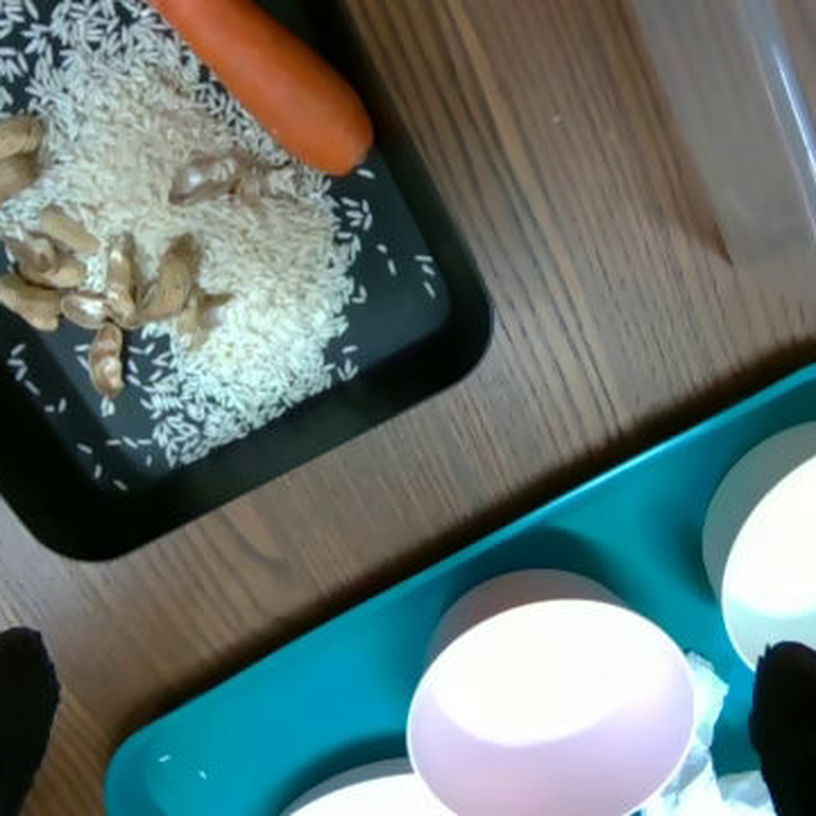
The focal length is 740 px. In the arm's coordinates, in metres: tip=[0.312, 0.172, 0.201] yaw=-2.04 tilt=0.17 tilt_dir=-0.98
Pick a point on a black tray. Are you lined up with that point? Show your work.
Black tray: at (427, 318)
Going straight down, the gripper lands at: (361, 335)
Error right in the image ≈ 0.026 m
Error up in the image ≈ 0.006 m
Image right, in the arm's axes = (cos(yaw), sin(yaw)) = (cos(-2.04), sin(-2.04)) = (-0.452, -0.892)
Image up, in the arm's axes = (-sin(yaw), cos(yaw)) = (0.892, -0.452)
Move = error right × image right + error up × image up = 0.026 × (-0.452, -0.892) + 0.006 × (0.892, -0.452) = (-0.006, -0.026) m
New position = tip + move = (0.312, 0.172) + (-0.006, -0.026) = (0.306, 0.146) m
Distance to move = √((-0.006)² + (-0.026)²) = 0.027 m
Lined up (within 0.02 m)? 0.027 ≥ 0.02, so no
